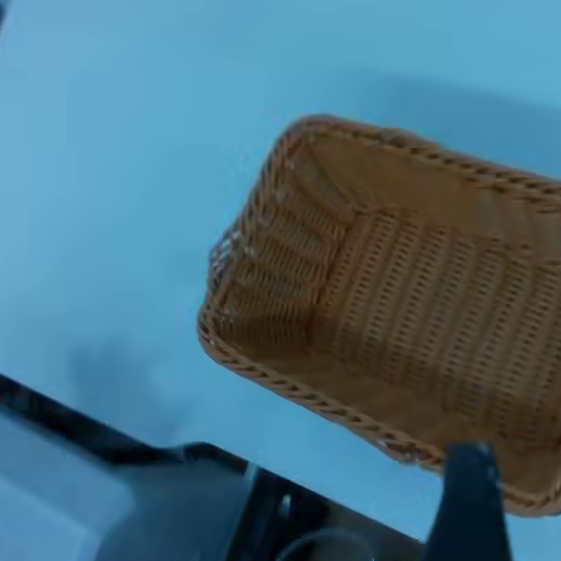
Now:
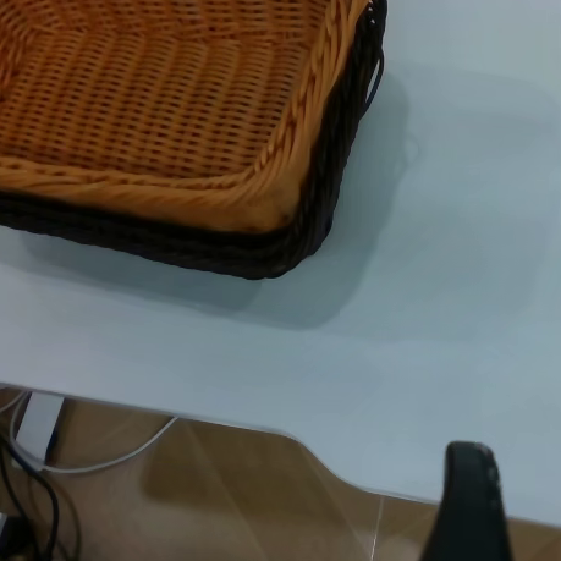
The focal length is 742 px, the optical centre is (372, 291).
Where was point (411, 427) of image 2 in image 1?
out of view
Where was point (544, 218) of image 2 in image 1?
out of view
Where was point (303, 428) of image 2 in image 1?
out of view
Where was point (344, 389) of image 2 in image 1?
out of view
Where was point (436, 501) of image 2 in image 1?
on the gripper
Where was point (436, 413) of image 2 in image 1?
out of view
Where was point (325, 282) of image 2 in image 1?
out of view
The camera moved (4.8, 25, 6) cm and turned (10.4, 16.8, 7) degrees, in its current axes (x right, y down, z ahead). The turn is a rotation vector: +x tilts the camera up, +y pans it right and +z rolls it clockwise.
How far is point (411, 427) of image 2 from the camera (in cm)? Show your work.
Match in image 1: out of view, so can't triangulate
Depth ≈ 44.8 cm
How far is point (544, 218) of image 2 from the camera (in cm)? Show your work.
Match in image 1: out of view, so can't triangulate
Depth ≈ 47.5 cm
